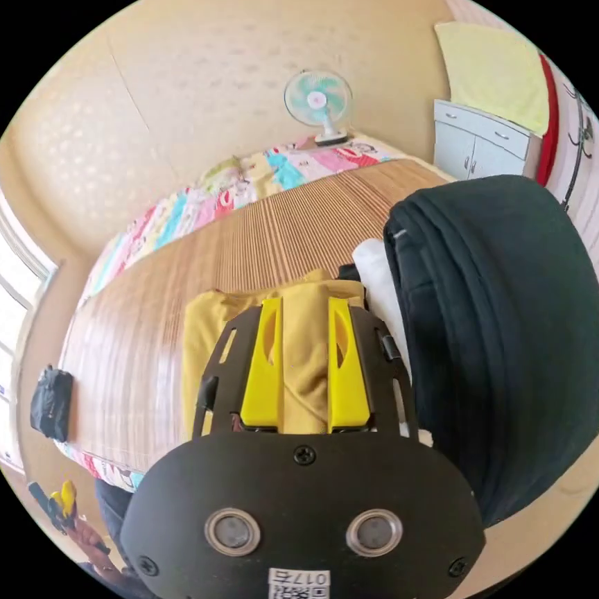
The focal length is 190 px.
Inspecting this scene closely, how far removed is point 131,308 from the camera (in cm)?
57.8

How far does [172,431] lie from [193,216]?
98.5 cm

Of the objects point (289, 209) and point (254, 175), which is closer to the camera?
point (289, 209)

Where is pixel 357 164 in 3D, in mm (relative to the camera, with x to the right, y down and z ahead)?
(259, -616, 734)

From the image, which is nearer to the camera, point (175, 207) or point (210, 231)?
point (210, 231)

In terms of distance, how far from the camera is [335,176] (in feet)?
2.298

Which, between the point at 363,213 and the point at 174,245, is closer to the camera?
the point at 363,213

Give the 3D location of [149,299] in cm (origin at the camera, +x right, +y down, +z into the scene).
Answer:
(-54.0, -0.5, 57.4)

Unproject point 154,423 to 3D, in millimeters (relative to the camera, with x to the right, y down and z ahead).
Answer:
(-346, 287, 321)

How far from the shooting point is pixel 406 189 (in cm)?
53.2

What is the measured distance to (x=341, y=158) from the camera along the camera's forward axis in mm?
820

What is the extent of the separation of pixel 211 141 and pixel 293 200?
1.129 m

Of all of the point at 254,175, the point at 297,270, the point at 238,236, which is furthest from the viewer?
the point at 254,175

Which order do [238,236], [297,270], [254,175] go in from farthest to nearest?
[254,175] → [238,236] → [297,270]

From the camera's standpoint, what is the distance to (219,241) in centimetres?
64.2

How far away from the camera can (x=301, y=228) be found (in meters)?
0.545

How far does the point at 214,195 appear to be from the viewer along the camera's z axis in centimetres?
96.7

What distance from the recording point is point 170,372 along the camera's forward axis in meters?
0.391

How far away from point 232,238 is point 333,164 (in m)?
0.609

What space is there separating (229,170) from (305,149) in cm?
50.7

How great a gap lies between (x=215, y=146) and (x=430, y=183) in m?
1.459

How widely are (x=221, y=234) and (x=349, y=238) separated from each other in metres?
0.467

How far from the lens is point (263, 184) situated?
846mm
